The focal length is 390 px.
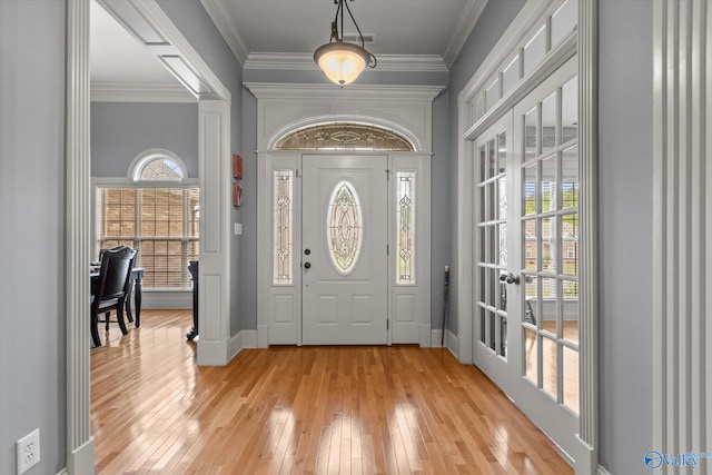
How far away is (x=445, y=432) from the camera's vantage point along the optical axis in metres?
2.36

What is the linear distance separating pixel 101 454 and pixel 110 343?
8.96ft

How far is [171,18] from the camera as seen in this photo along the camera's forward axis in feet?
8.63

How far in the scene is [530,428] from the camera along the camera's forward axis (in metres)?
2.41

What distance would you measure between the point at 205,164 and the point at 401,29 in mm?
2290

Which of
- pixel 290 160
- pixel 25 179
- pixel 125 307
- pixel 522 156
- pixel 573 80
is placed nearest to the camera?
pixel 25 179

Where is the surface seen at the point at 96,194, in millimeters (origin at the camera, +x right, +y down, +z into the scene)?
(-4187, -699, 6242)

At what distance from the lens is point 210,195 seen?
145 inches

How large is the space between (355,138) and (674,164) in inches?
137

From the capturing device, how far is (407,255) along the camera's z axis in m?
4.39

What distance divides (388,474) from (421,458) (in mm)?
228

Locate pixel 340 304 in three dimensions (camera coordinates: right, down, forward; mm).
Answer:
(-168, 749, 4344)

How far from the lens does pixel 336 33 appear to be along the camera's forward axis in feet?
8.70

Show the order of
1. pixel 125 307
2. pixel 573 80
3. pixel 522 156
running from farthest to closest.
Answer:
pixel 125 307 > pixel 522 156 > pixel 573 80

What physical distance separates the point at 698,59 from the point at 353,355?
3.48m

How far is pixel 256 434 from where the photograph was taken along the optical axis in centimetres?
234

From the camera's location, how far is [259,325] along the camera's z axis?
4.24 m

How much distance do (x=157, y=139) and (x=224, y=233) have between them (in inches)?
136

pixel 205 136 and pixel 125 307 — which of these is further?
pixel 125 307

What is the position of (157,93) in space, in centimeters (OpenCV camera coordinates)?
(-308, -222, 600)

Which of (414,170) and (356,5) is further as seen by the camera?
(414,170)

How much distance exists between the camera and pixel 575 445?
1869 millimetres
